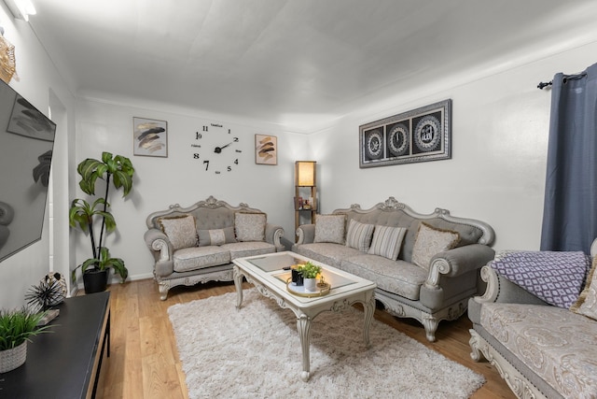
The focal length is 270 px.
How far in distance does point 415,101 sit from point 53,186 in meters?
4.18

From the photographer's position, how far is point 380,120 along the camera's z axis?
3.76 metres

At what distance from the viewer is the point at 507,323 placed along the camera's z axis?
1.52 metres

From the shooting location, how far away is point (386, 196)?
3.69 meters

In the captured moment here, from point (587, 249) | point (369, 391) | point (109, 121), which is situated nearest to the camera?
point (369, 391)

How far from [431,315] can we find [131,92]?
4.04 metres

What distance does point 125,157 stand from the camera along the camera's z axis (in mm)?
3670

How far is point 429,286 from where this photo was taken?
7.20 ft

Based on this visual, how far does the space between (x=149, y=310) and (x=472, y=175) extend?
3.63m

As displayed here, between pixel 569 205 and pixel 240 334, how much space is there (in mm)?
2851

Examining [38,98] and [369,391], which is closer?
[369,391]

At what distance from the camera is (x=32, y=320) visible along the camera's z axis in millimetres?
1196

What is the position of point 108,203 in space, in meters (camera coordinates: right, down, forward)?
(-2.53, 0.05, 3.58)

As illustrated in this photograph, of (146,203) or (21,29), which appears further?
(146,203)

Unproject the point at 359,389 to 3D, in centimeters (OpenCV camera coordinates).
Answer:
(37, 115, 163)

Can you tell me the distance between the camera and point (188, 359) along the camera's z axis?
6.34 feet

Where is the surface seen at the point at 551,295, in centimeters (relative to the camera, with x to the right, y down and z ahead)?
(159, 60, 168)

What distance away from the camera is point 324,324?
243 cm

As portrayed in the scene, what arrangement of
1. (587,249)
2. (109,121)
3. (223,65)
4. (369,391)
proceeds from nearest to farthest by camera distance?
(369,391) < (587,249) < (223,65) < (109,121)

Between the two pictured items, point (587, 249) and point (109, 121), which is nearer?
point (587, 249)

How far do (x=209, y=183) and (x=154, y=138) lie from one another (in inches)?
39.2

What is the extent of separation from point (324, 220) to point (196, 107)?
2.49 m

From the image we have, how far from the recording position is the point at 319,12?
1.83 meters
